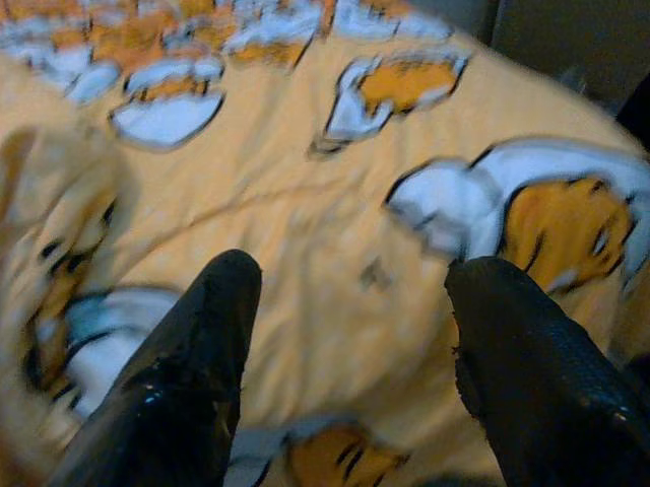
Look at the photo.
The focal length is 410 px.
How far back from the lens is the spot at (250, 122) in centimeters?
43.2 cm.

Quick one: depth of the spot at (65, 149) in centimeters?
30.5 cm.

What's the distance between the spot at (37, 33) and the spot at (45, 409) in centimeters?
81.9 cm.

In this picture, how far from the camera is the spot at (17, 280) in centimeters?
27.0 cm.

